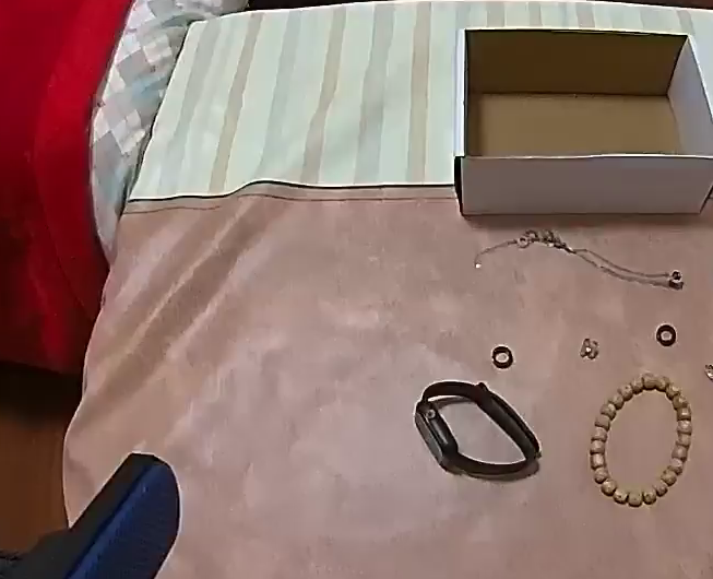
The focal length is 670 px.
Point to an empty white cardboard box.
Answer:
(589,132)

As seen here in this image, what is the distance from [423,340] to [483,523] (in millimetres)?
126

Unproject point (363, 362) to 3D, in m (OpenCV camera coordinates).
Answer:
(0.004, 0.048, 0.439)

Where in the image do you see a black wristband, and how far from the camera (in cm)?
(478, 442), 40.3 cm

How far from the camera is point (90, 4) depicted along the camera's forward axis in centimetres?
57.1

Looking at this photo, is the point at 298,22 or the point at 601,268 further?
the point at 298,22

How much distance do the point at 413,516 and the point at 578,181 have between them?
0.24 m

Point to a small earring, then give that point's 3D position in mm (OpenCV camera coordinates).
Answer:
(589, 346), at (149, 38, 414)

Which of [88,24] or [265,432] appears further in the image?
[88,24]

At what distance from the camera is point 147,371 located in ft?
1.50

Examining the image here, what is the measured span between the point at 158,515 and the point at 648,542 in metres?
0.34

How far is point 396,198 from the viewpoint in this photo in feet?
1.60

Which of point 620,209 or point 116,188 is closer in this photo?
point 620,209

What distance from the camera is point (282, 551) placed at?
0.39m

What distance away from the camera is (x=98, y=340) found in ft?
1.57

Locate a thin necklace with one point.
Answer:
(585,255)

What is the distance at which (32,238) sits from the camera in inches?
22.08

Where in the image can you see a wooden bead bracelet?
(642, 439)

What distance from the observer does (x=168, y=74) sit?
581 millimetres

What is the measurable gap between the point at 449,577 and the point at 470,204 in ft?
0.82

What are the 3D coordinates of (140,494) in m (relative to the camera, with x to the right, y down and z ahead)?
(-0.036, 0.033, 0.103)

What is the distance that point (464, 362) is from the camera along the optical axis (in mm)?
428
